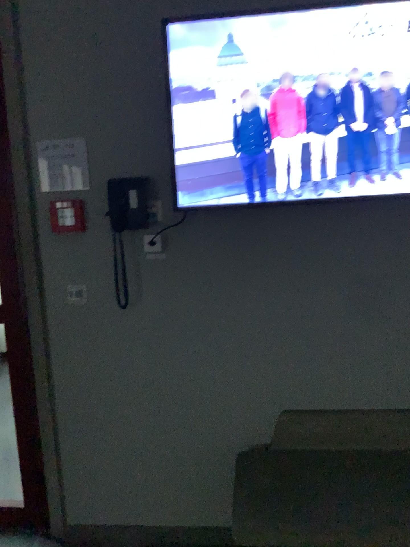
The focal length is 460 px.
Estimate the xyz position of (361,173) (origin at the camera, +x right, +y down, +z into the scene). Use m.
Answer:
(0.59, -0.36, 1.73)

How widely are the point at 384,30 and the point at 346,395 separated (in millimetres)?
1415

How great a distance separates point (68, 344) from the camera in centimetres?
202

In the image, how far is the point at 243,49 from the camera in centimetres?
172

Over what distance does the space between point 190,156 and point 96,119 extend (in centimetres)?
43

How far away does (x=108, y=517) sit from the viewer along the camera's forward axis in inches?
82.7

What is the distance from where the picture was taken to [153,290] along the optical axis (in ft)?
6.39

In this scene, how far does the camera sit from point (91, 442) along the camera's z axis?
2.07 meters

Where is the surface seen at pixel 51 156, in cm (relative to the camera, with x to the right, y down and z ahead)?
(-64, -47, 192)

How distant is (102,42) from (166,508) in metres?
2.02

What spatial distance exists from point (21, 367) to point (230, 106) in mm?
1477

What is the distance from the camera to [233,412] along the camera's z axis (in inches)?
77.5

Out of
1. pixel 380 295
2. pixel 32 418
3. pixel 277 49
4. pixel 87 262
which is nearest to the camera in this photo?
pixel 277 49

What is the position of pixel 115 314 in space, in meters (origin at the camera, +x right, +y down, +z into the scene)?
(-0.38, 0.20, 1.98)

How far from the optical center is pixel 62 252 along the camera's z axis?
197 centimetres

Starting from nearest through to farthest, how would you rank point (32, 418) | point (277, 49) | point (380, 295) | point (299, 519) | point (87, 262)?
point (299, 519) < point (277, 49) < point (380, 295) < point (87, 262) < point (32, 418)

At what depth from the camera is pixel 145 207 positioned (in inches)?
72.3

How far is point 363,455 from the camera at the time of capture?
1.80 m

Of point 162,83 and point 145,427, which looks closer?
point 162,83

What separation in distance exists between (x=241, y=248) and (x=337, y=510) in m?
1.00

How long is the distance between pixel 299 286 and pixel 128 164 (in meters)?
0.87

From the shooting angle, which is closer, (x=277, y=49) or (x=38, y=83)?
(x=277, y=49)

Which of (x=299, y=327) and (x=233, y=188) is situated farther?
(x=299, y=327)
